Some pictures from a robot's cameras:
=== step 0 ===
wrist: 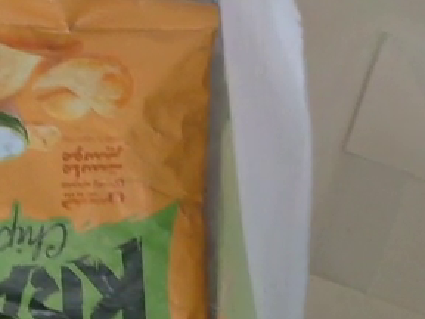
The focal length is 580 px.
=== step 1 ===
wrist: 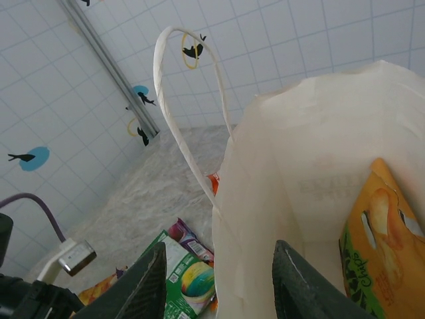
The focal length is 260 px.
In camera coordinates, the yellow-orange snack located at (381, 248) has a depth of 0.237 m.
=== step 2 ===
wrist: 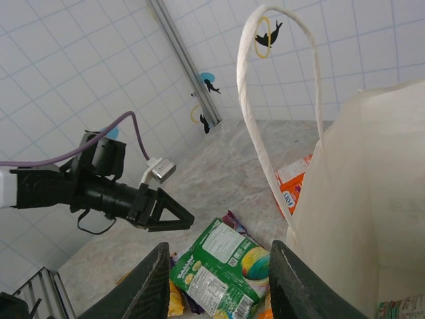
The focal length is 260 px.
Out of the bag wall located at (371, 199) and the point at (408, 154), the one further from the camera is the bag wall located at (371, 199).
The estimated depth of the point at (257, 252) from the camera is 0.407 m.
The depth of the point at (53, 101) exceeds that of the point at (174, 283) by 0.255 m.
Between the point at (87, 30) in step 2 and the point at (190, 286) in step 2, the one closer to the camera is the point at (190, 286) in step 2.
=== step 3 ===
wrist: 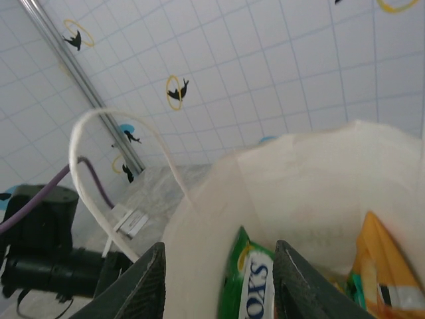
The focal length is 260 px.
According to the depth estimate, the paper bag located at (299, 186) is 0.269 m from the camera.
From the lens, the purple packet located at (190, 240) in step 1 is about 0.476 m away.
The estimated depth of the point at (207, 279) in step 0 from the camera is 0.287 m.
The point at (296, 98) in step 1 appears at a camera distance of 0.246 m.
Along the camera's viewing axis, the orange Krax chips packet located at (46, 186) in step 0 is 0.256 m out.
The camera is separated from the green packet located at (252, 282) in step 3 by 0.262 m.
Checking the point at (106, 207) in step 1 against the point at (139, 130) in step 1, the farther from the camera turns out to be the point at (139, 130) in step 1.
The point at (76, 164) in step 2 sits 0.371 m from the camera.
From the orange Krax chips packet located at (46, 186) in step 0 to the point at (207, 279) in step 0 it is 0.089 m.
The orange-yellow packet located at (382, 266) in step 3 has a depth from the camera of 0.227 m.
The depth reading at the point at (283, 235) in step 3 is 0.317 m.
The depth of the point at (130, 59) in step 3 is 0.742 m.
